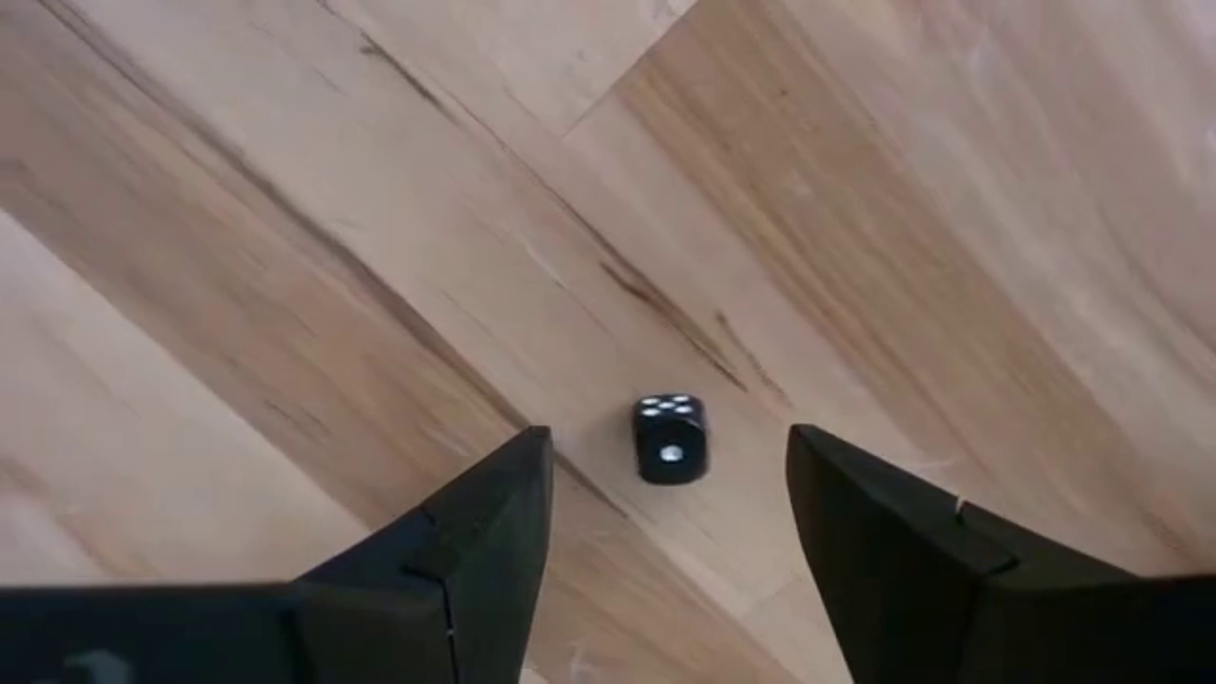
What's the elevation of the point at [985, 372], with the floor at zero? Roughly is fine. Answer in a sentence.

It's 0 mm up.

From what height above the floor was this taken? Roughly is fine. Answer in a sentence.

The camera is at 117 mm.

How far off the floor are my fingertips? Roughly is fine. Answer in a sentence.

The drop is 16 mm.

